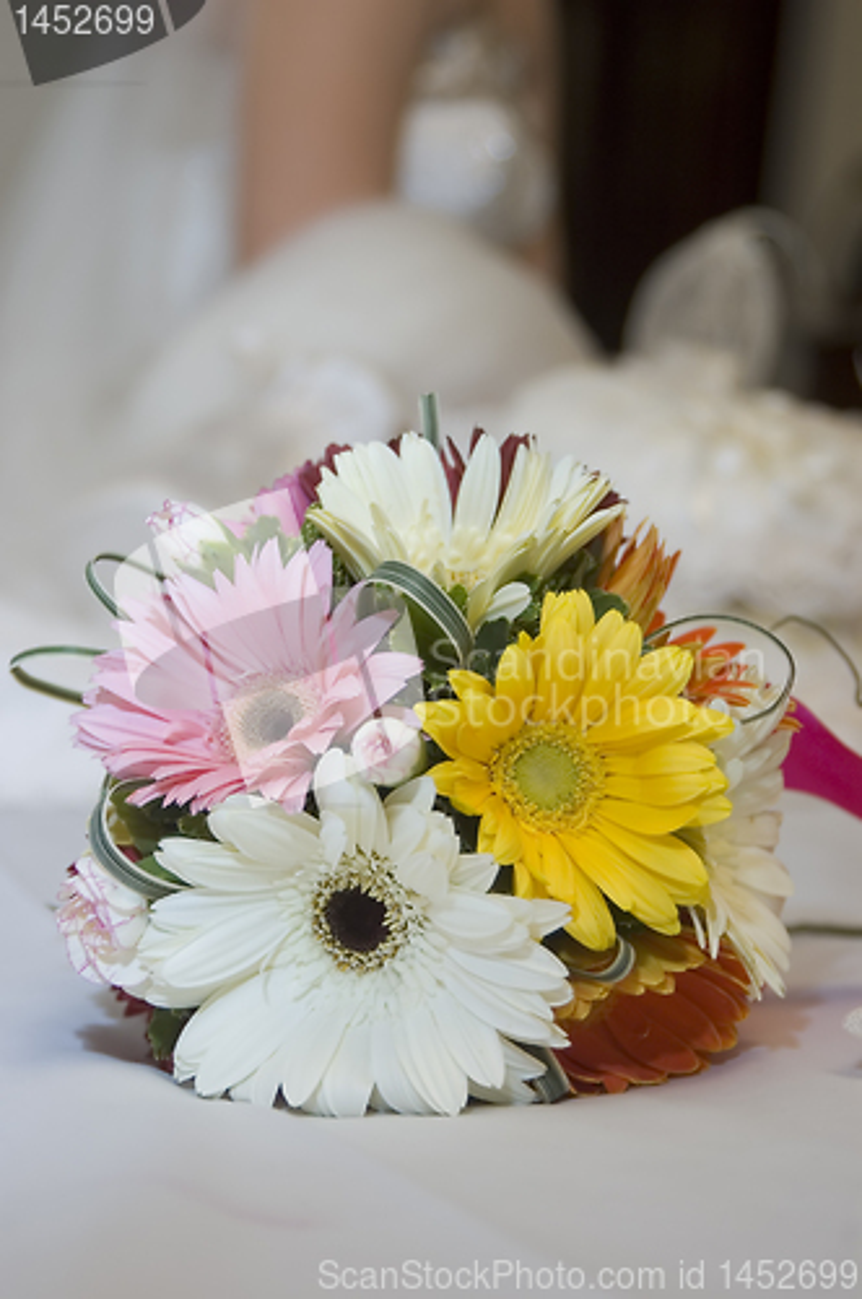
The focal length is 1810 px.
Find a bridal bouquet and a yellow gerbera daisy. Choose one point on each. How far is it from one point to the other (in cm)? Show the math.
Bridal bouquet: pixel (429, 791), depth: about 45.6 cm
Yellow gerbera daisy: pixel (585, 767), depth: about 47.5 cm
Gap in the image plane: about 4.1 cm
Depth gap = 47.5 - 45.6 = 1.9 cm
Straight-line distance = sqrt(gap in the image plane^2 + depth gap^2) = sqrt(4.1^2 + 1.9^2) = 4.5 cm
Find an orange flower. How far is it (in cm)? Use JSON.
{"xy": [655, 1017], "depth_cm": 49.3}
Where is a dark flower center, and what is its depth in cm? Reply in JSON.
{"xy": [362, 913], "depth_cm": 46.3}
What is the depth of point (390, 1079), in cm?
46.1
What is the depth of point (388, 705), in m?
0.47
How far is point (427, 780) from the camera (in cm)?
45.8
